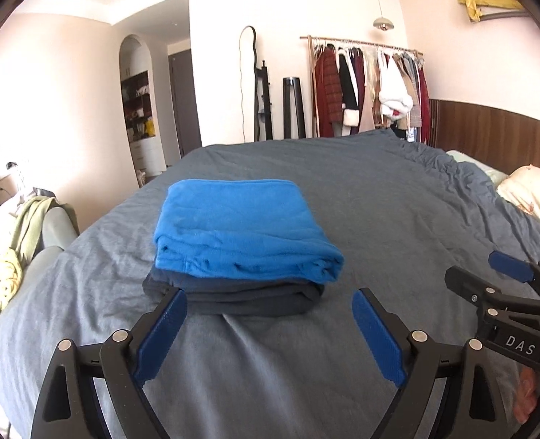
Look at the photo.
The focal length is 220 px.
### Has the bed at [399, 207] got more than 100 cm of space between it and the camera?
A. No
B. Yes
A

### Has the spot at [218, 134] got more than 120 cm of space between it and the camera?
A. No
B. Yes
B

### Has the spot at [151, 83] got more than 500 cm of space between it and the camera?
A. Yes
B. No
B

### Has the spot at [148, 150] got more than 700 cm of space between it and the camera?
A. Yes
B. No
B

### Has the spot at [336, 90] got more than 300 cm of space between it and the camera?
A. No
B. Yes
A

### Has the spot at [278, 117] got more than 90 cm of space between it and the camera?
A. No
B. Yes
B

